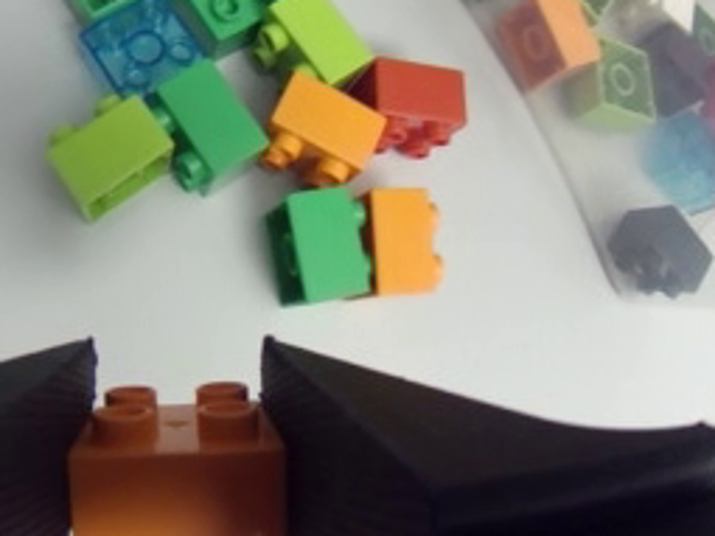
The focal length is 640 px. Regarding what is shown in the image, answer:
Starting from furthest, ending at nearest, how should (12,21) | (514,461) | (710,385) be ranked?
(710,385), (12,21), (514,461)

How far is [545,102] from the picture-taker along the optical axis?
23.2 cm

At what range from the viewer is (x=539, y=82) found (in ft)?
0.753

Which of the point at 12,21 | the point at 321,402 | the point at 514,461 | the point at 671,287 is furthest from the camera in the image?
the point at 671,287

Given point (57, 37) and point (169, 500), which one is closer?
point (169, 500)

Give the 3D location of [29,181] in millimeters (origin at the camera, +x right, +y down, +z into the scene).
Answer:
(-103, -27, 181)

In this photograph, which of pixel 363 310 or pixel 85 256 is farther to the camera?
pixel 363 310

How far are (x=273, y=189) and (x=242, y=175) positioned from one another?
11mm

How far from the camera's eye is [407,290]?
187 mm

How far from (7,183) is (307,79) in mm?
101

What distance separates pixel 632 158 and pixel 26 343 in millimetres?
208

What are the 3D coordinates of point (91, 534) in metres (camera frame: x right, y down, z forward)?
(-0.035, 0.038, 0.078)

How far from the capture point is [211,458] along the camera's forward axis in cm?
8.2

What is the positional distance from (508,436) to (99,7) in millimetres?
190

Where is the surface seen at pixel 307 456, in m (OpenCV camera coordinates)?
(-0.005, 0.023, 0.077)

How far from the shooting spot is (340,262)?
18.1cm

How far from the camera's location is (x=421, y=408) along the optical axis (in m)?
0.069

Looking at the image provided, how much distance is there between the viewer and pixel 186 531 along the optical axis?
0.082 metres

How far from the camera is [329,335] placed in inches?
8.24

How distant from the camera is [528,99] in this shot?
24.1 cm

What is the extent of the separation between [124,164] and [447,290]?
0.119 m

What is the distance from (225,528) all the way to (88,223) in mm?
133
